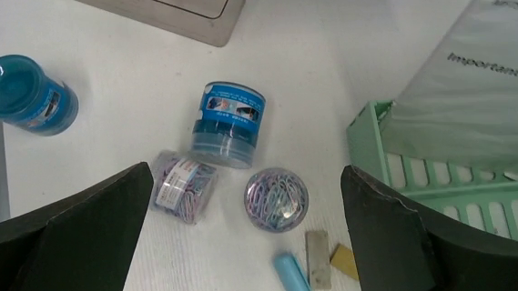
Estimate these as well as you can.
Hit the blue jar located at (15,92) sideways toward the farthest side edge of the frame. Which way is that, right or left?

Right

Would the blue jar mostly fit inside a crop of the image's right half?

No

